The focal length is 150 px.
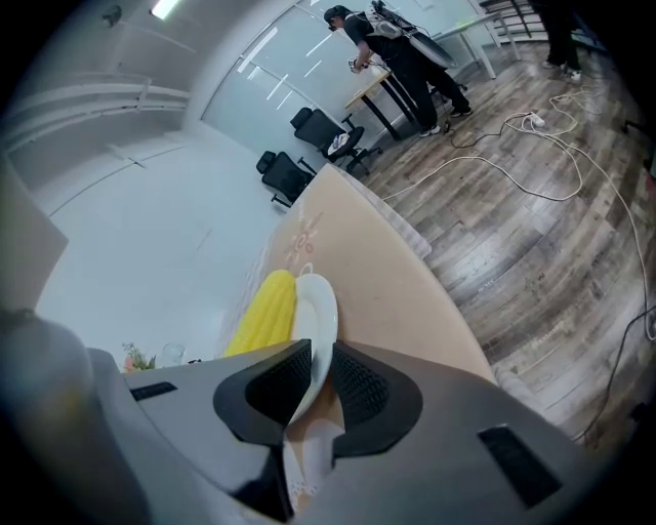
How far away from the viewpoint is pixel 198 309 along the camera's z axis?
66.8cm

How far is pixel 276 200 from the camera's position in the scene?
1823 millimetres

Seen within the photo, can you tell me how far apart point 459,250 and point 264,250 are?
35.72 inches

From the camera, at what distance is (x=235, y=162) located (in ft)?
6.106

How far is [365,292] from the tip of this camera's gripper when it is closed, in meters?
0.048

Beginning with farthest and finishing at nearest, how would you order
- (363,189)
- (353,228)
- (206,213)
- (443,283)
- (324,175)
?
(206,213), (443,283), (363,189), (324,175), (353,228)

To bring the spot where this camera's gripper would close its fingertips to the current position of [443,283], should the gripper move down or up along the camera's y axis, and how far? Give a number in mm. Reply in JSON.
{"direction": "down", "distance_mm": 47}

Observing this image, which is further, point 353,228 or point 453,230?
point 453,230

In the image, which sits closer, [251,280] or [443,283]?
[251,280]

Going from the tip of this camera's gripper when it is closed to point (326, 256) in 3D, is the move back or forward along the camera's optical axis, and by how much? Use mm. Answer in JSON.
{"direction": "forward", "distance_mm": 67}

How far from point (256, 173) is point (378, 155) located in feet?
5.796

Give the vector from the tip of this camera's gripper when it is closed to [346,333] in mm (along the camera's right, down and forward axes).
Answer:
(23, -1, 1)

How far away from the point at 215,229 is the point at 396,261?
4.400ft

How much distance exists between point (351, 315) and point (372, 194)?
45.4 centimetres

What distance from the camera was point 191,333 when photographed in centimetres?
57.0

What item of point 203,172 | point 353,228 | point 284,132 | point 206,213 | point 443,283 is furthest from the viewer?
point 284,132

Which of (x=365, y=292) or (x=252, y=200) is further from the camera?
(x=252, y=200)

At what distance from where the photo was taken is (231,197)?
1.395m

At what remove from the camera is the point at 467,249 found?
61.0 cm

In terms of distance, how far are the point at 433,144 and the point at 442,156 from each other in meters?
0.266

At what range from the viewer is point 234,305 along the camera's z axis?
55.0cm

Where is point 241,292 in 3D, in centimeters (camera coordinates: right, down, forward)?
(-30.6, 10.7, 51.9)

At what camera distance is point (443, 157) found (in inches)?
35.50

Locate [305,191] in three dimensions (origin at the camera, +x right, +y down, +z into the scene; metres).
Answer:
(-0.052, -0.200, 0.399)

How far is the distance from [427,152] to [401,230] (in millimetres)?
1215

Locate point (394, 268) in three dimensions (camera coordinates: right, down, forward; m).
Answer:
(0.047, 0.003, 0.099)

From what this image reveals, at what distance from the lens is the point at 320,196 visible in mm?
288
